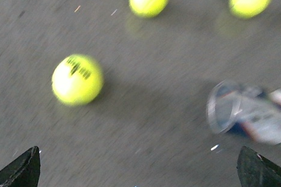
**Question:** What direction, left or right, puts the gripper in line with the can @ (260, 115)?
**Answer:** right

